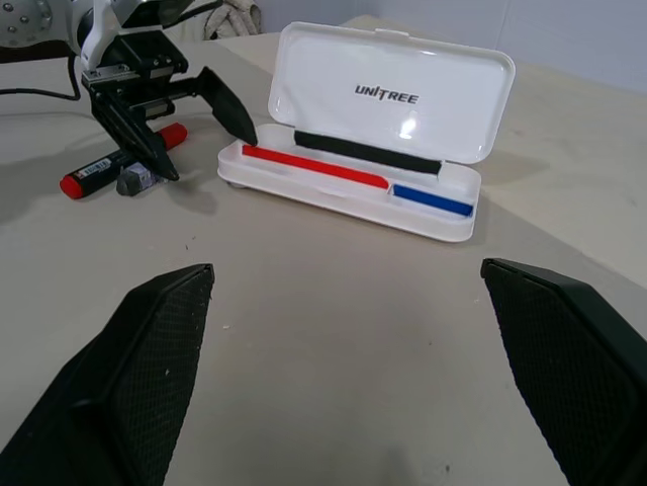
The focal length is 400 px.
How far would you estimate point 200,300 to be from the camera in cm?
9.4

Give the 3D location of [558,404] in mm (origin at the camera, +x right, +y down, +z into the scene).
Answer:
(43, 29, 71)

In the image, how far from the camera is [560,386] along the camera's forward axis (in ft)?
0.232

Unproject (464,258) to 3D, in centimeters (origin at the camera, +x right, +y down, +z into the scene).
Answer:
(9.0, 1.0, 24.8)

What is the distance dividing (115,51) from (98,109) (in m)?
0.041

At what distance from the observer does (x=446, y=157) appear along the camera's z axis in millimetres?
312

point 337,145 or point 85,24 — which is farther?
point 337,145

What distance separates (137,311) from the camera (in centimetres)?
7.1

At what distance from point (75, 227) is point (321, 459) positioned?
21.1 cm

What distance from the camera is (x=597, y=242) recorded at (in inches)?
10.58

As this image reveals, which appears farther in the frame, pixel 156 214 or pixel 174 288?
pixel 156 214

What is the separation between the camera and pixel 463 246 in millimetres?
257

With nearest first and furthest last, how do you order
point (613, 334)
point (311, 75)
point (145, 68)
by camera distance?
point (613, 334) → point (145, 68) → point (311, 75)

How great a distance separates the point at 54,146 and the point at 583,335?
394 millimetres

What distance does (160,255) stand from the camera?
0.770 ft

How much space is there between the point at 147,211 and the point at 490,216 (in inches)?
9.43

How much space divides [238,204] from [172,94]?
10.6 cm

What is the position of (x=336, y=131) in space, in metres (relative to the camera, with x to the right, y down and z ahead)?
(0.014, -0.093, 0.335)

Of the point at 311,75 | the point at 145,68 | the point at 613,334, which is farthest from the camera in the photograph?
the point at 311,75

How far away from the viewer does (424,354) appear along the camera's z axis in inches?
7.37

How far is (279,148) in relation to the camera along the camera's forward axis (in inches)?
13.52

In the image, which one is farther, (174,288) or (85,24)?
(85,24)

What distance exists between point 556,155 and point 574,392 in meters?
0.365
